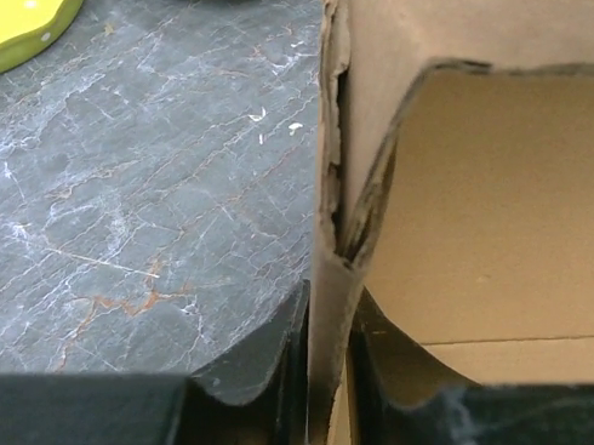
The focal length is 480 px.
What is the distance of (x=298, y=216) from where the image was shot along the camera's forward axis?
262mm

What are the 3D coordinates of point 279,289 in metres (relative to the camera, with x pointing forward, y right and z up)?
(0.240, -0.008, -0.034)

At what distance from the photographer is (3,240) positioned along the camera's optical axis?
0.252 m

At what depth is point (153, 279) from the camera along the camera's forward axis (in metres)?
0.242

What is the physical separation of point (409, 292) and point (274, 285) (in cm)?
8.1

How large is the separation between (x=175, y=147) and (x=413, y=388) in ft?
0.800

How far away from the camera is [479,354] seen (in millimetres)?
197

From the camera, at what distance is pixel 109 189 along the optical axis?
0.269m

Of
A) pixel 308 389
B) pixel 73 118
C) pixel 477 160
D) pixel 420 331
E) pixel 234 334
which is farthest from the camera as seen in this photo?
pixel 73 118

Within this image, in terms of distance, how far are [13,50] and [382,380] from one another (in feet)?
1.059

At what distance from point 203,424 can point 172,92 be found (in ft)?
0.965

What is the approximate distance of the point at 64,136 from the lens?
28.8cm

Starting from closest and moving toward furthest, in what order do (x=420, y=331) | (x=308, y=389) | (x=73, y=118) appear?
1. (x=308, y=389)
2. (x=420, y=331)
3. (x=73, y=118)

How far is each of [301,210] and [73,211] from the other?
12.1 cm

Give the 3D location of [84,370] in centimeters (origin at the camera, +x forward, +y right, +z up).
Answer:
(21.9, -9.5, -6.7)

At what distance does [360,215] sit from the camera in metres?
0.075

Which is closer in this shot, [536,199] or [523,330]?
[536,199]

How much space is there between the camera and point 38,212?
0.261 m

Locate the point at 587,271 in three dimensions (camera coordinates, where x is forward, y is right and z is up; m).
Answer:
(0.171, 0.110, -0.018)

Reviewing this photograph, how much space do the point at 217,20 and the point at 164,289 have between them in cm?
20.7

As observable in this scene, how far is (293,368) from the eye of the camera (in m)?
0.091

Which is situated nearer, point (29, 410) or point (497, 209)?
point (29, 410)

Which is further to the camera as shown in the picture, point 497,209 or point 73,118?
point 73,118
